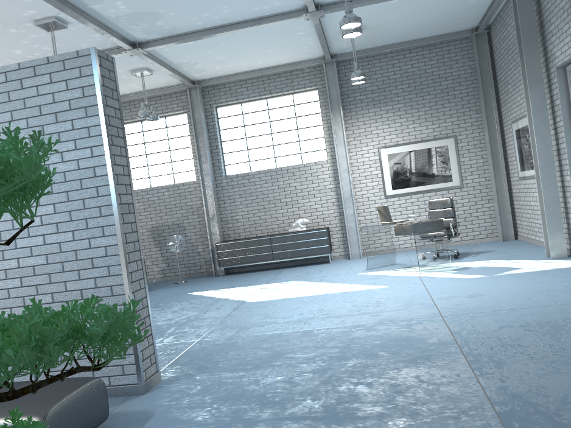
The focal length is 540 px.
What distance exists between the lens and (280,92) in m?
11.0

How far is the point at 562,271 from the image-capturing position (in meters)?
6.35

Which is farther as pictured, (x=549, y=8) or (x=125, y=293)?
(x=549, y=8)

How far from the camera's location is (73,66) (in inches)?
151

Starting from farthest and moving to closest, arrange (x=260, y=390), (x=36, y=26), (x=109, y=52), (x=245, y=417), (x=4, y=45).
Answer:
(x=109, y=52) → (x=4, y=45) → (x=36, y=26) → (x=260, y=390) → (x=245, y=417)

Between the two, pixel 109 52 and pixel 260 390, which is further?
pixel 109 52

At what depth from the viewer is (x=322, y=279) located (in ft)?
27.7

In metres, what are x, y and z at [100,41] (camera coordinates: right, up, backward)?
(-2.75, 2.55, -7.95)

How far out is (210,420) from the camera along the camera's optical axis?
3.17 m

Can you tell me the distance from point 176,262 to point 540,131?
24.2 ft

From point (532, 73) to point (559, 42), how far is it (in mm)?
553

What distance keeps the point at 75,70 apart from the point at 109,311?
144 inches

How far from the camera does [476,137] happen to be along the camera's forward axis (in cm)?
1039

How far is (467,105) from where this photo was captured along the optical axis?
10.4 metres

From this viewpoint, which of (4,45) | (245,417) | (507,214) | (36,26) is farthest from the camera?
(507,214)

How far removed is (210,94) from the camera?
11198 mm

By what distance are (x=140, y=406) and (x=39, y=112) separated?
7.25ft

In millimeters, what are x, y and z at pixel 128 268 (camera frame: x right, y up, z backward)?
(-1130, -389, -3854)

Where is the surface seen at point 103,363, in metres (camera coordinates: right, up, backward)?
(-0.20, -0.16, -0.58)

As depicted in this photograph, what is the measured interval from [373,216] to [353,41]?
3.43 metres

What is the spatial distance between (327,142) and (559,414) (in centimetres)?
856

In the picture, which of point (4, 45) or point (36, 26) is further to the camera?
point (4, 45)

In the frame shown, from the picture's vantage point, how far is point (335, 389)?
134 inches
